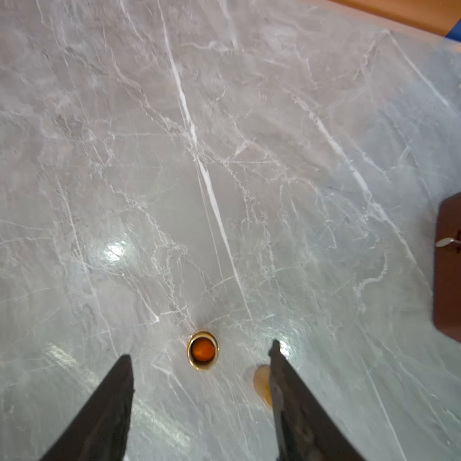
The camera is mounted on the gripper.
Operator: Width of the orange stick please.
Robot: 1.7 centimetres
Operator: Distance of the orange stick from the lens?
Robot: 14.2 centimetres
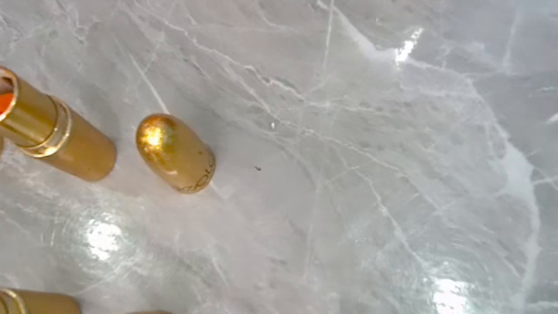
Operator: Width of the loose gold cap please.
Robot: 1.8 centimetres
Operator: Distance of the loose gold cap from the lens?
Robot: 16.7 centimetres
